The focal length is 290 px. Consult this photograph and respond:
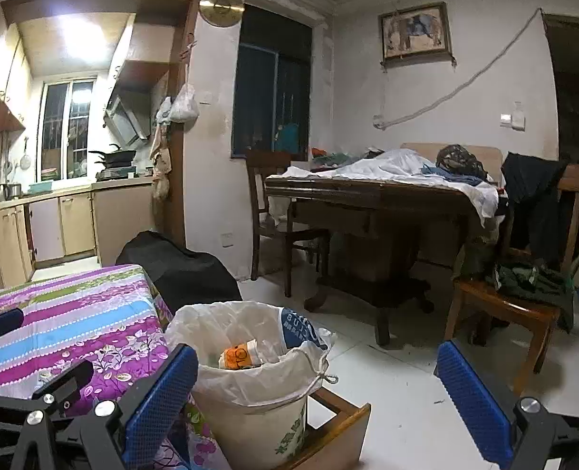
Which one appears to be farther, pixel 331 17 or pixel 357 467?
pixel 331 17

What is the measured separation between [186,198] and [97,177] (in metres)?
1.117

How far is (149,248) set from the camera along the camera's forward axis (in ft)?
5.327

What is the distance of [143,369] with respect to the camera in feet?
1.069

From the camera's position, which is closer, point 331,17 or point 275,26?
point 275,26

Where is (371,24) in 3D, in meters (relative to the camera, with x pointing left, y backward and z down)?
(-0.645, -1.984, -1.870)

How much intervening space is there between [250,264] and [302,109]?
56.46 inches

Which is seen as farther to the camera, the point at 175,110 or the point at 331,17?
the point at 331,17

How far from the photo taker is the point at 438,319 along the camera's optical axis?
143.2 centimetres

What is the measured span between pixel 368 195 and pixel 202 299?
1043 mm

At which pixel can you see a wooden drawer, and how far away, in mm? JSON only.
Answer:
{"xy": [316, 465], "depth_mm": 466}

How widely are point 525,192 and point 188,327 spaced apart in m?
1.253

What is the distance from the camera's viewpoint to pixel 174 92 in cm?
167.1

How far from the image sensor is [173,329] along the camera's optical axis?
457 mm

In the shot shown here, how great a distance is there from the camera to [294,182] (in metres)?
1.161

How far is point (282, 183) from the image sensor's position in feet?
4.020

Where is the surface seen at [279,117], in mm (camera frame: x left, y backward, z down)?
(97, -2299, -981)

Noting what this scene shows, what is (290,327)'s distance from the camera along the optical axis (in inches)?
20.45
